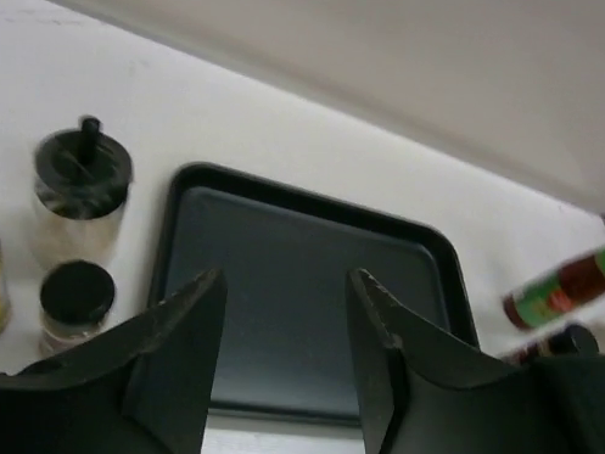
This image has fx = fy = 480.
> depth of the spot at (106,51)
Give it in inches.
20.8 in.
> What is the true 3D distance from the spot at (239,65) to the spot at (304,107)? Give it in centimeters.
10.2 cm.
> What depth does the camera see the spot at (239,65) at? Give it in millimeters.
618 mm.
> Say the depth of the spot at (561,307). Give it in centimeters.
53.0 cm.
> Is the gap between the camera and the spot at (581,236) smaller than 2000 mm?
Yes.
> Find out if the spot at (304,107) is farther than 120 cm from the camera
No.
